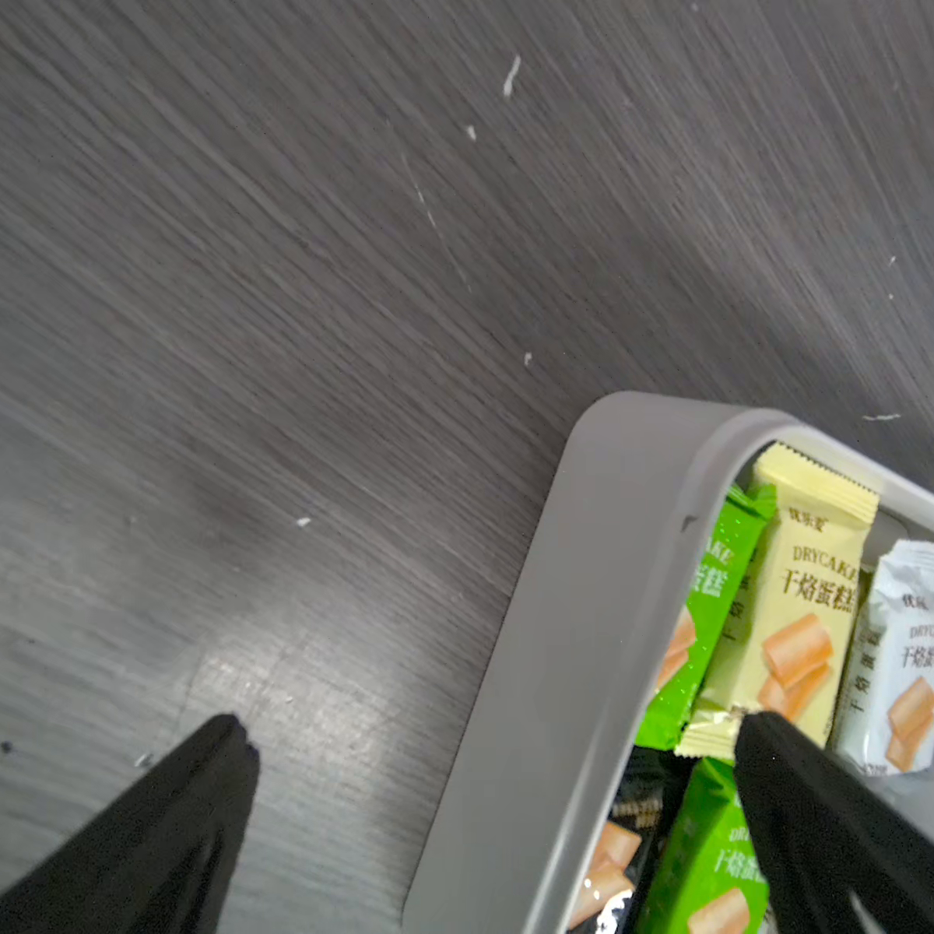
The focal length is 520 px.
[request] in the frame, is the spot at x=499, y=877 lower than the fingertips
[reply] Yes.
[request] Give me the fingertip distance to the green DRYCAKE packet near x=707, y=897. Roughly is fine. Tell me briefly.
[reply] Straight-line range from the fingertips to the green DRYCAKE packet near x=707, y=897: 5 inches.
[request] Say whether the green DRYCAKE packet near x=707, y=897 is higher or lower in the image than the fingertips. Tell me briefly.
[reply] The green DRYCAKE packet near x=707, y=897 is lower in the image.
